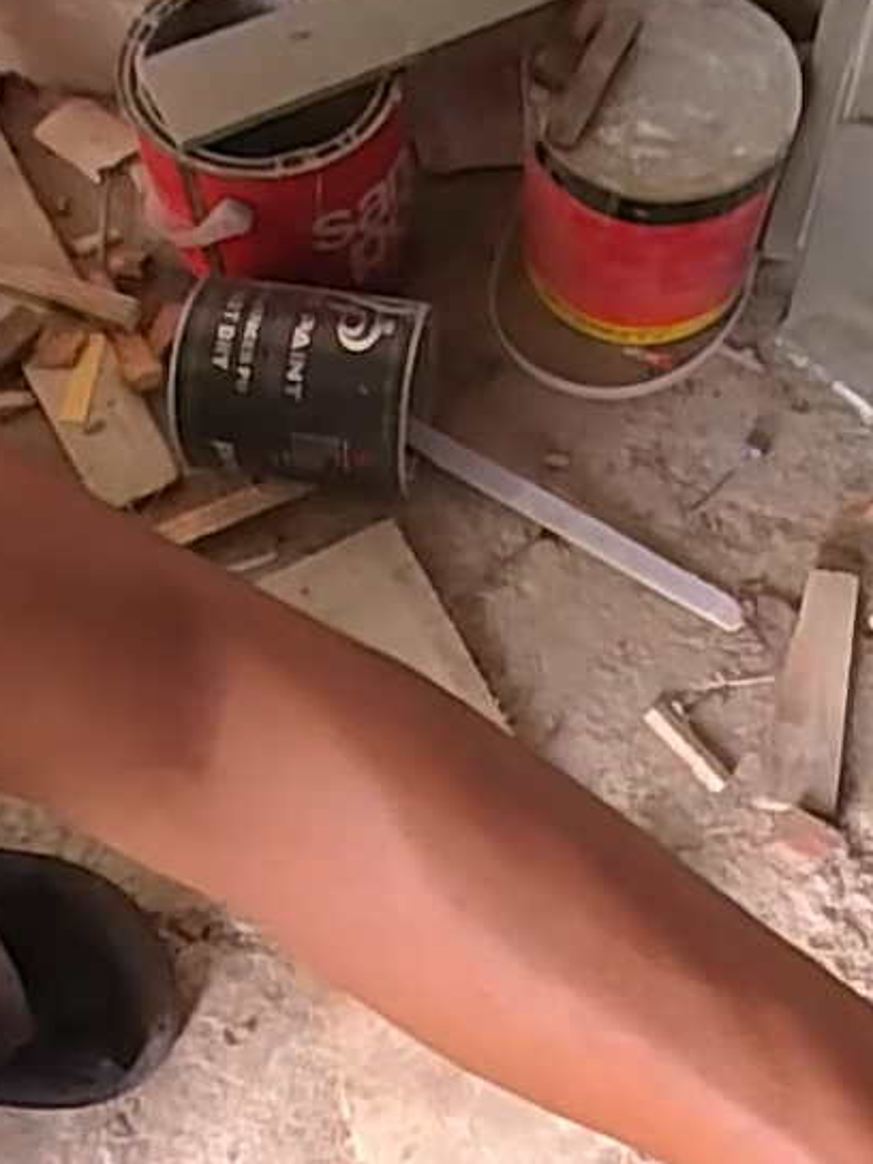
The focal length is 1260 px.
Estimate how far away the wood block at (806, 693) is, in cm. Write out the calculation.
Edge pixels: (825, 569), (802, 810)
Real size ≈ 13.5 cm
Size in pixels = sqrt((825 - 802)^2 + (810 - 569)^2) = 242 px
Depth = focal length * real size / size in pixels = 1260 * 13.5 / 242 = 70.3 cm
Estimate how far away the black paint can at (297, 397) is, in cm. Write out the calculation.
Edge pixels: (166, 372), (418, 402)
Real size ≈ 14.3 cm
Size in pixels = sqrt((418 - 166)^2 + (402 - 372)^2) = 254 px
Depth = focal length * real size / size in pixels = 1260 * 14.3 / 254 = 70.9 cm
